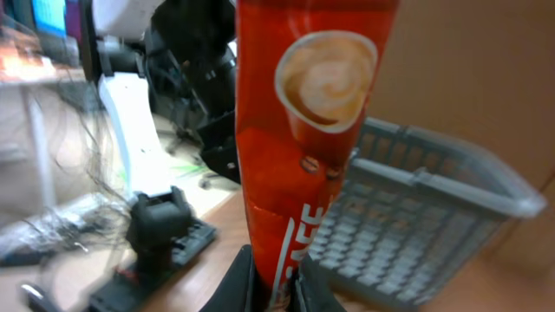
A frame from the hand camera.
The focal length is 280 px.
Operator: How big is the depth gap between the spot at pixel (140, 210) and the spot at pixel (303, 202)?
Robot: ~0.309 metres.
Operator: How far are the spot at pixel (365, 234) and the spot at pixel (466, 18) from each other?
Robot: ~0.561 metres.
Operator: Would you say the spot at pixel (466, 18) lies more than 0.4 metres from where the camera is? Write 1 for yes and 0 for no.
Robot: 1
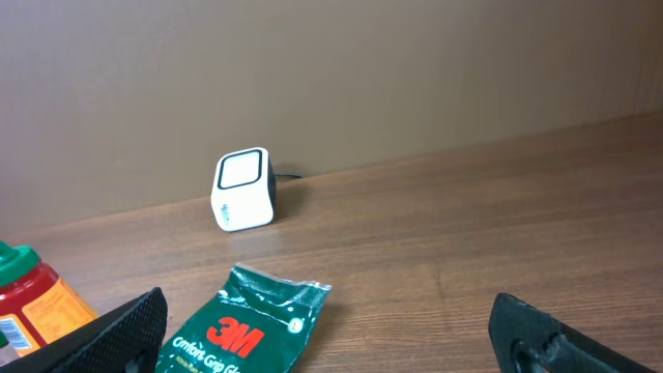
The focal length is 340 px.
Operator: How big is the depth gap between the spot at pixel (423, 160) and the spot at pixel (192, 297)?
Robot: ~0.193 metres.
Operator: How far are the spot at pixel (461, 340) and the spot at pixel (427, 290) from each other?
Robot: ~0.061 metres.
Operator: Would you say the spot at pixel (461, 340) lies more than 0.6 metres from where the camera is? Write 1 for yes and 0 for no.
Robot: 0
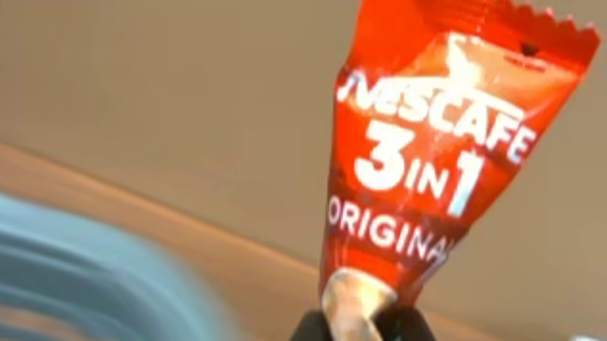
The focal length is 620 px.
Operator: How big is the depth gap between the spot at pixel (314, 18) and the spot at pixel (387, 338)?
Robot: ~0.408 metres.
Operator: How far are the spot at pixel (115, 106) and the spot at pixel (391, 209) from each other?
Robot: ~0.527 metres.
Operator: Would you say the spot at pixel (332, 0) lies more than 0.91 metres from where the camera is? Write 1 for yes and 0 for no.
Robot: 0
